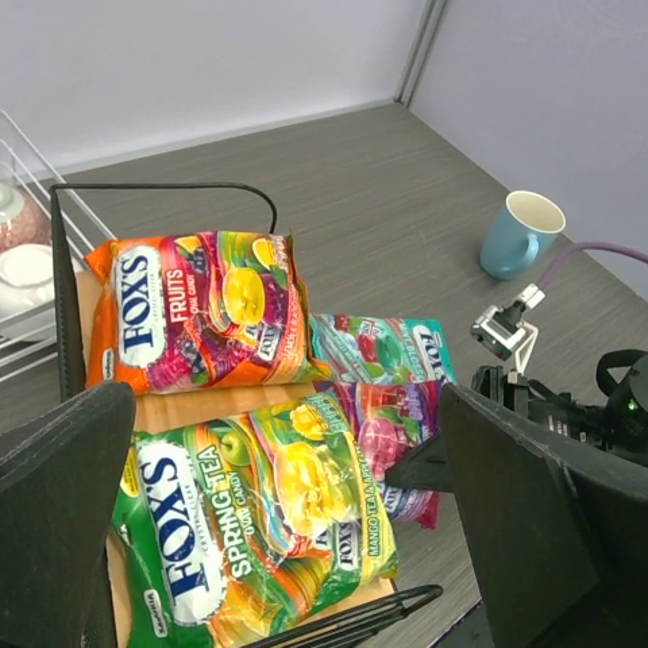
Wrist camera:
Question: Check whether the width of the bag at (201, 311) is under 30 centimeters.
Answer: Yes

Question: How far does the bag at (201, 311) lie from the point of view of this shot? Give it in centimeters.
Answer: Looks like 35.2 centimeters.

